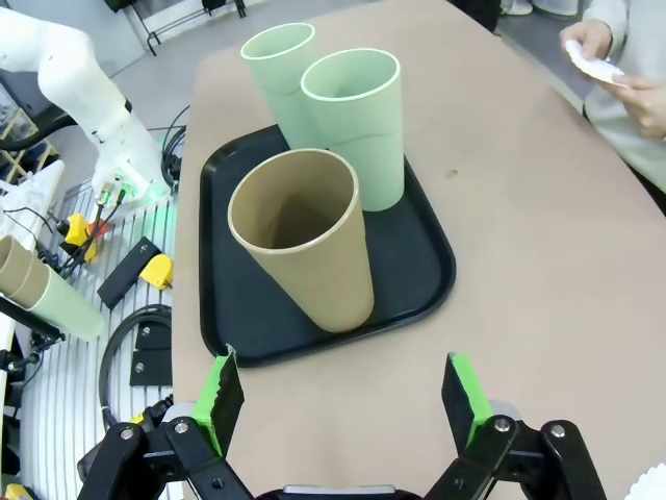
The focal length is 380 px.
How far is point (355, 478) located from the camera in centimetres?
27.7

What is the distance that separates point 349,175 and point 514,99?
38.5 cm

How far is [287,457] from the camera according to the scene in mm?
297

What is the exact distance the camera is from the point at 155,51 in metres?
3.20

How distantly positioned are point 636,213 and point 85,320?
83.4cm

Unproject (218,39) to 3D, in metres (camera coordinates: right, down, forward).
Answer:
(-1.081, -1.992, 2.891)

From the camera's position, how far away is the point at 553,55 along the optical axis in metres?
1.90

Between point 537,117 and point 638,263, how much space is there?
245mm

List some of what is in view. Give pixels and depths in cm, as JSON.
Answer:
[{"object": "brown cup", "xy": [301, 251], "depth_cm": 21.1}]

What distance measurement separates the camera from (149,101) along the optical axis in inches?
100.80

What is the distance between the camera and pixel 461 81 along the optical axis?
514 mm

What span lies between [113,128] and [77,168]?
7.755ft

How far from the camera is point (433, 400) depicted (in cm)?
29.9

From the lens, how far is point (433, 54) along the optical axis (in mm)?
570

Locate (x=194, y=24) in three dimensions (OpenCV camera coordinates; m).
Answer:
(-1.512, -2.475, 3.235)

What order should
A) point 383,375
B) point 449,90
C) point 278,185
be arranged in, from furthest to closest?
1. point 449,90
2. point 383,375
3. point 278,185

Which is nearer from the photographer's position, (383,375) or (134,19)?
(383,375)

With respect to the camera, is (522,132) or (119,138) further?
(119,138)
